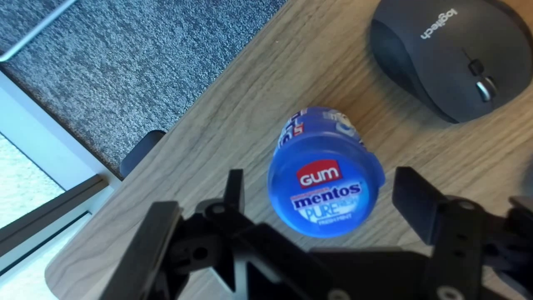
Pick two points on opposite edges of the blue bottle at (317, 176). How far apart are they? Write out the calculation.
Real size: about 5.5 cm
Edges: (273, 209), (363, 143)
Apparent size = sqrt((363 - 273)^2 + (209 - 143)^2) = 112 px
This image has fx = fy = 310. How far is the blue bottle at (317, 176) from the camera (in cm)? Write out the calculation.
Depth = focal length * real size / apparent size = 310 * 5.5 / 112 = 15.2 cm
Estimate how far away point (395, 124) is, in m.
0.22
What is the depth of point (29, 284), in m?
1.04
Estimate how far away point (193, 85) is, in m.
1.00
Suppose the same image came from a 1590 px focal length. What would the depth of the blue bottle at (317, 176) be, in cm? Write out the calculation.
Depth = focal length * real size / apparent size = 1590 * 5.5 / 112 = 78.1 cm
